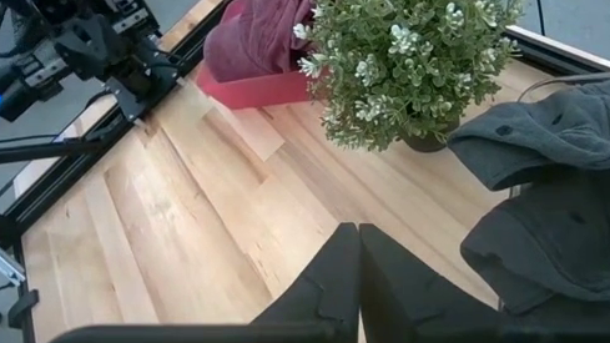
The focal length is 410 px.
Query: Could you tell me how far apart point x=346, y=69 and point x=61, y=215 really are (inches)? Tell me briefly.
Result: Point x=346, y=69 and point x=61, y=215 are 25.4 in apart.
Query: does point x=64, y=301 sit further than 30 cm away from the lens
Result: yes
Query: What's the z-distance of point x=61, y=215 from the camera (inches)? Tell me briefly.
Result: From the viewpoint of this photo, point x=61, y=215 is 29.0 in away.
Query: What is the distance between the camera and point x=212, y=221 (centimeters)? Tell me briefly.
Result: Point x=212, y=221 appears at a camera distance of 55.6 cm.
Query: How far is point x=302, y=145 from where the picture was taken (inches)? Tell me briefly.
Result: The z-distance from the camera to point x=302, y=145 is 21.5 in.
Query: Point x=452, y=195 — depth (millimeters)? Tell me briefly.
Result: Point x=452, y=195 sits 416 mm from the camera.
